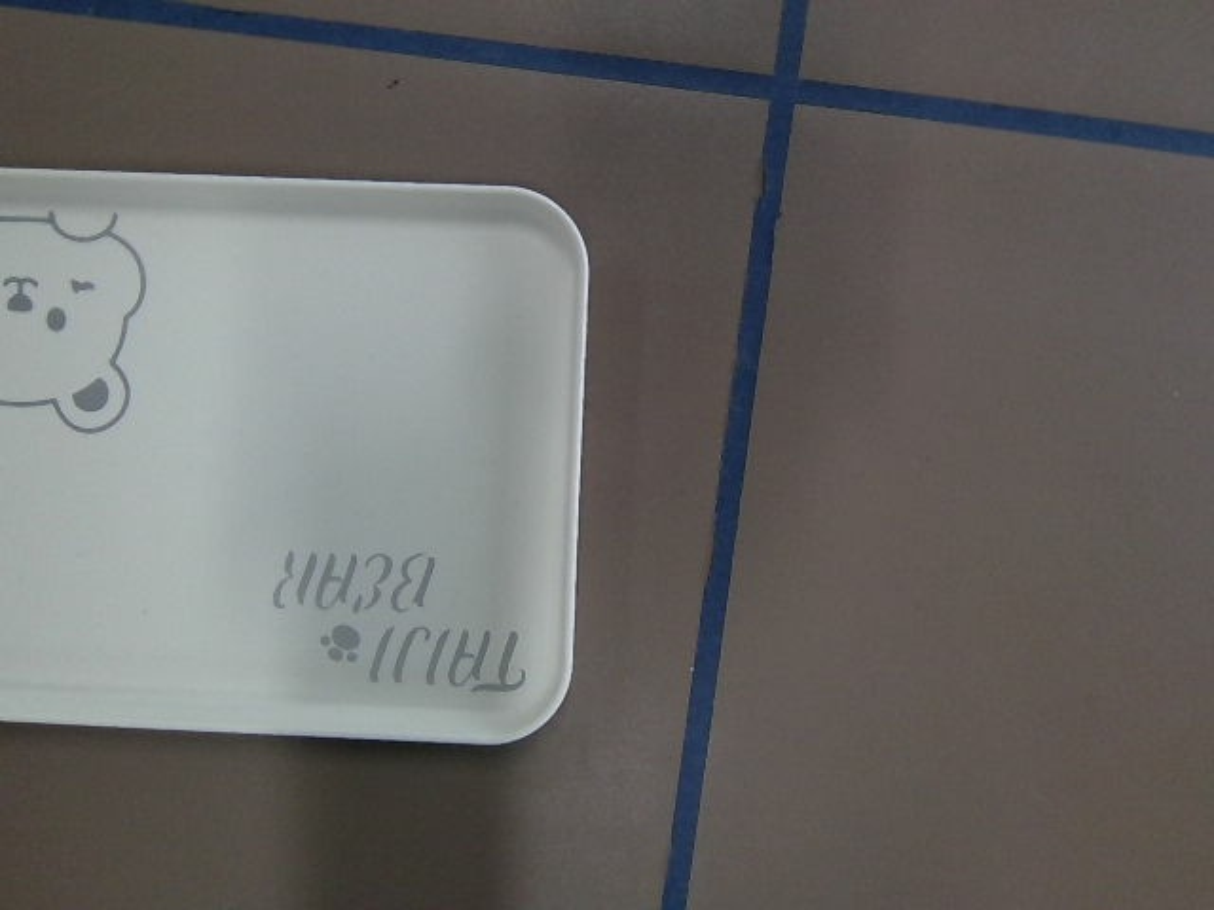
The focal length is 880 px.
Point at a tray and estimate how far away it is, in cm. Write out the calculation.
Pixel: (293, 397)
Edge pixels: (274, 733), (295, 181)
Apparent span = sqrt((295 - 274)**2 + (733 - 181)**2) = 552 px
Actual span ~ 22.5 cm
Distance = focal length * actual span / apparent span = 880 * 22.5 / 552 = 35.9 cm
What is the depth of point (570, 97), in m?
0.359
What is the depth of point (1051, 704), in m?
0.362
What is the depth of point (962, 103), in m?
0.359
